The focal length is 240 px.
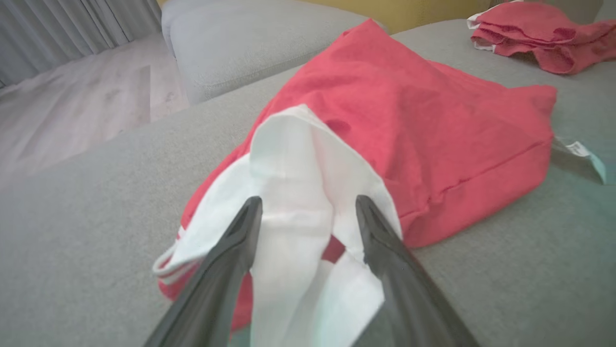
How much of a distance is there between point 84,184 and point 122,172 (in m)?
0.04

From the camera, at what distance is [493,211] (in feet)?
0.53

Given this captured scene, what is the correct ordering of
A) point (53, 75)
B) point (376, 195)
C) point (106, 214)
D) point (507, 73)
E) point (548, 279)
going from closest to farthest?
point (376, 195) < point (548, 279) < point (106, 214) < point (507, 73) < point (53, 75)

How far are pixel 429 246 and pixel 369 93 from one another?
0.413 feet

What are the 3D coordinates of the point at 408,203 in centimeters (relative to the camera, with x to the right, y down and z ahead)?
(6.3, 1.2, 14.8)

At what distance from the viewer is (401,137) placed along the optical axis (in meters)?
0.16

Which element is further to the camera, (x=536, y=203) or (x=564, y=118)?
(x=564, y=118)

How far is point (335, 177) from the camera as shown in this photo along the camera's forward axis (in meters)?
0.11

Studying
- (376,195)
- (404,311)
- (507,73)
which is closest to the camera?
(404,311)

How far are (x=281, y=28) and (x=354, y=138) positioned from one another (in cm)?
60.6

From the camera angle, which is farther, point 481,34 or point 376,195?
point 481,34

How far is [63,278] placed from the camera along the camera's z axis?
17.2cm

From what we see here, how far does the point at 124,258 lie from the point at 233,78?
0.46 m

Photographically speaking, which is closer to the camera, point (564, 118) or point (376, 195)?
point (376, 195)

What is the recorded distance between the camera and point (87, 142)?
3.682ft

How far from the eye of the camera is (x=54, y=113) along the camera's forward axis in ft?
4.84

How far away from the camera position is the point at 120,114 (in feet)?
4.24

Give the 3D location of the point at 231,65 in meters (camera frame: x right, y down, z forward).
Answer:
(-0.179, -0.276, 0.543)

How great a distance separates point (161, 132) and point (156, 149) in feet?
0.15

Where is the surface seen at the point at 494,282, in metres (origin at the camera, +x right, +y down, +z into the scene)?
(0.117, 0.062, 0.144)

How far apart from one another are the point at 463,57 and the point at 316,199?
14.17 inches

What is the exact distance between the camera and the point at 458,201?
0.508 ft

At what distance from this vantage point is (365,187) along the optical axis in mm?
107
